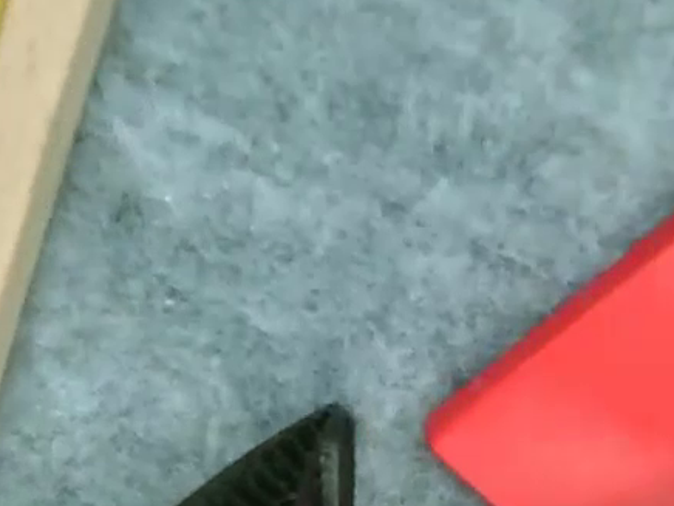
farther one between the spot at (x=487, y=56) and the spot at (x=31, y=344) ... the spot at (x=31, y=344)
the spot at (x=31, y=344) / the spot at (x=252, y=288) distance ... 3.9 cm
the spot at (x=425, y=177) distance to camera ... 10.5 cm
